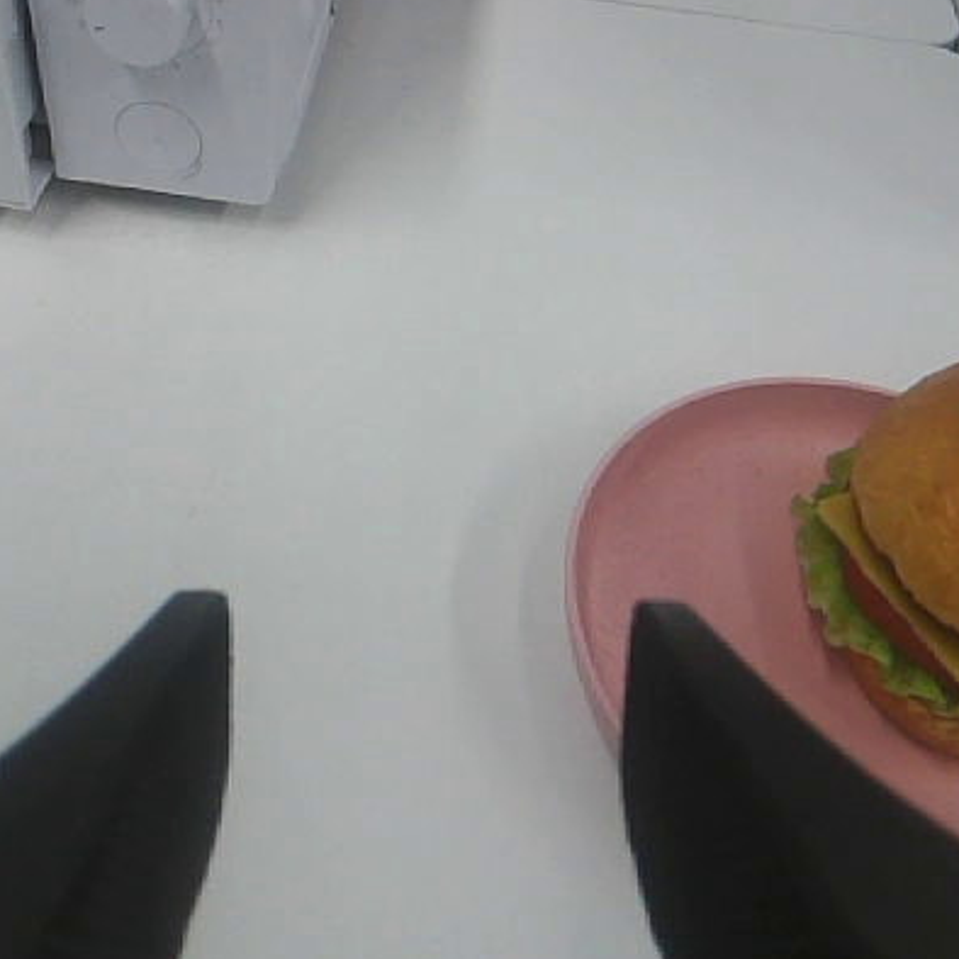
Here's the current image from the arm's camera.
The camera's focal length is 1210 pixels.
the round button at (156, 135) width, estimated (cm) ... 3.5
camera depth of the salmon-pink plate (cm) ... 42.3
d(the round button at (156, 135), the salmon-pink plate at (687, 507)) (cm) ... 25.7
